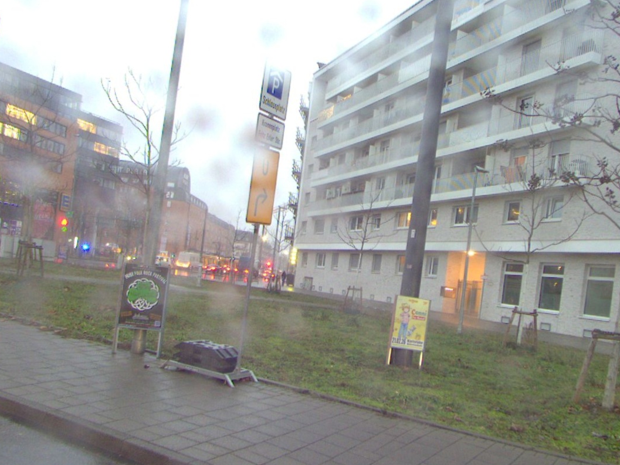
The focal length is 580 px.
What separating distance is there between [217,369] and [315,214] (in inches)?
1875

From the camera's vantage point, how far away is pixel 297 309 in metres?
21.9

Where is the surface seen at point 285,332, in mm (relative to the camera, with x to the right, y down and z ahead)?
(-580, 2290, 13692)

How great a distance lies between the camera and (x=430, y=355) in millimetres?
11886

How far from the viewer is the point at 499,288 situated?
32.0m

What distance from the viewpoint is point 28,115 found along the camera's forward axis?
1772cm

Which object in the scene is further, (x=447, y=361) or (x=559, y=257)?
(x=559, y=257)

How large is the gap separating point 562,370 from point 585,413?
17.6ft

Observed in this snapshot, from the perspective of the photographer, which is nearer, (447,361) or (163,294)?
(163,294)

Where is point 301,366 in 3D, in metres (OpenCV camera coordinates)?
(-0.13, 1.96, 8.66)

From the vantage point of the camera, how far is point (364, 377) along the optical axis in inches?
337

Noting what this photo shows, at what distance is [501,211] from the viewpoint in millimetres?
32024

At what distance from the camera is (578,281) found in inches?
1069

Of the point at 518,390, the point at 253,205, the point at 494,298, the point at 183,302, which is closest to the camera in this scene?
the point at 253,205

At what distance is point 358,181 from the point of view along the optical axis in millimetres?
49655

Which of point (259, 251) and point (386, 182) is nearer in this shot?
point (259, 251)

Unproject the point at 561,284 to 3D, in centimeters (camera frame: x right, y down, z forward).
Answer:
(1328, 264, 3038)

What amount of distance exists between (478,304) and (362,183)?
628 inches

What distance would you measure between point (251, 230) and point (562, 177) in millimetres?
3687

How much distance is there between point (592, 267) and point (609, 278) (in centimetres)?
106

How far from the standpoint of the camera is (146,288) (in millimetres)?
8251

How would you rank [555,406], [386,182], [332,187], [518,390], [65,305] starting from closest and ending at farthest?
[555,406], [518,390], [65,305], [386,182], [332,187]

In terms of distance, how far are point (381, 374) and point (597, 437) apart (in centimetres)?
354
